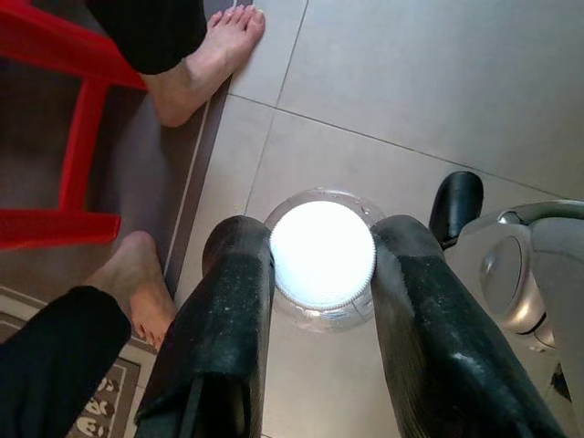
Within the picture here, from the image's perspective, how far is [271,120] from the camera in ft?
2.076

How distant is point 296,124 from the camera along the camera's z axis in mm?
630

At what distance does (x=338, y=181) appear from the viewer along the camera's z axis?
2.060 feet

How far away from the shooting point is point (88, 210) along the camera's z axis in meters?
0.687

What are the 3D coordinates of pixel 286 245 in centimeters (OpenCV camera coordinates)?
(-0.2, 0.7, 9.0)

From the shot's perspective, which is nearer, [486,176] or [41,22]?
[41,22]

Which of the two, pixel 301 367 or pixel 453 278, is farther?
pixel 301 367

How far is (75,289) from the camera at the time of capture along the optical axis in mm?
482

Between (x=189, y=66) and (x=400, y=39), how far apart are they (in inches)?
13.22

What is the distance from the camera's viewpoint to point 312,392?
2.236 ft

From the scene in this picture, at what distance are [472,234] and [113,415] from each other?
2.433ft

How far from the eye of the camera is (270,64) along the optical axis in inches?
24.83

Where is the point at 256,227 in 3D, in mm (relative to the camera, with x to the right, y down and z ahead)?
(-9, 2, 89)

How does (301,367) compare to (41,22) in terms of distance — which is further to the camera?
(301,367)

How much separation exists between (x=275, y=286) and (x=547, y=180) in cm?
65.1

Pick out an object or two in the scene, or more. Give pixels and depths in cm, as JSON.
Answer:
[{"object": "white ribbed cap", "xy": [321, 255], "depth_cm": 9.1}, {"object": "grey tiled floor", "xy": [411, 82], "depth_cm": 60.1}]

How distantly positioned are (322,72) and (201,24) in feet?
0.787

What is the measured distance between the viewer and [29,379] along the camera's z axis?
1.210 ft
